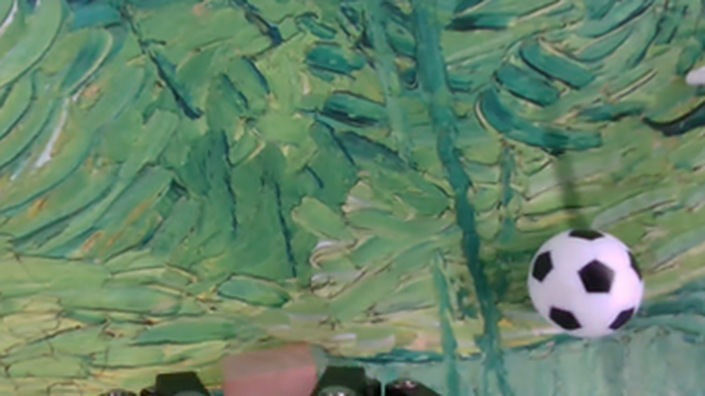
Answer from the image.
Based on this photo, what's the distance between the point at (317, 8) and the point at (381, 194)?
Options: 68 mm | 207 mm | 99 mm | 143 mm
Answer:
68 mm
What's the z-distance of the point at (12, 284) from the camera?
Options: 1115 mm | 560 mm | 2222 mm | 281 mm
Answer:
281 mm
Guess how far the point at (233, 139) is from the lens.
Options: 168 mm | 499 mm | 98 mm | 290 mm
Answer:
290 mm
